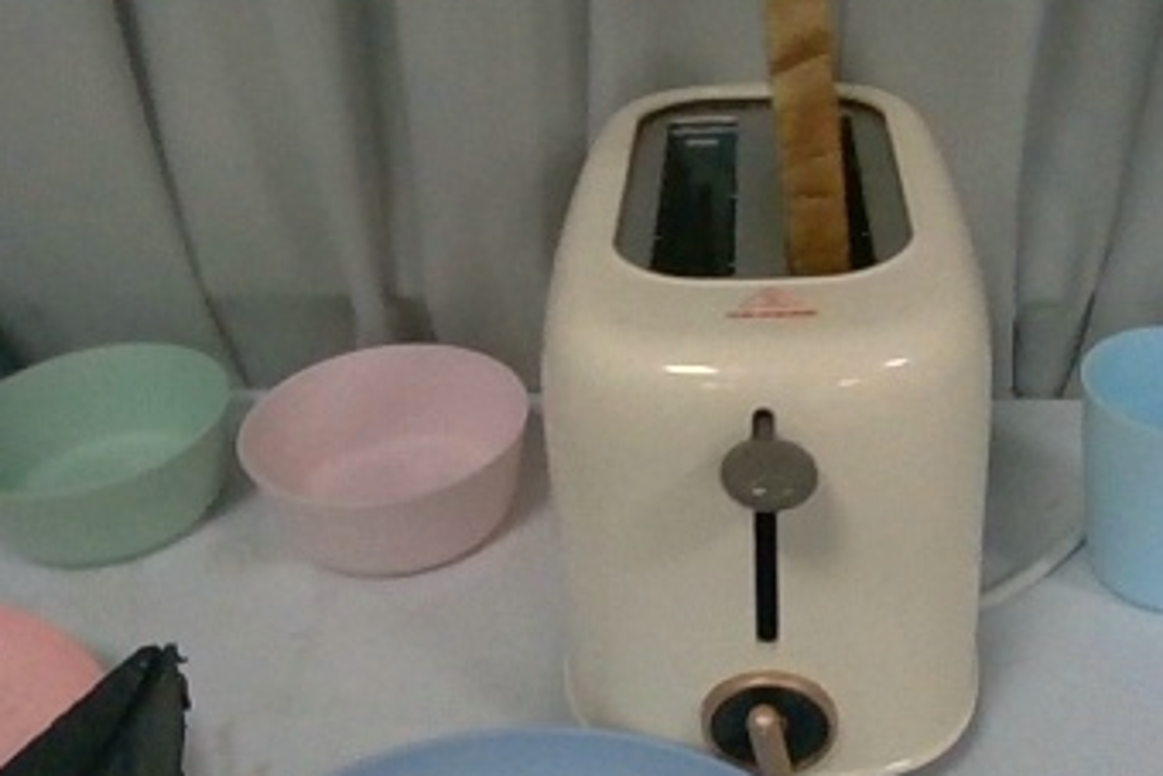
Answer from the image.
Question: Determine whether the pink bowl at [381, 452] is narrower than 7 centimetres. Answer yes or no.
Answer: no

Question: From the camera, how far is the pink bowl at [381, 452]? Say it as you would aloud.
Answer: sixty centimetres

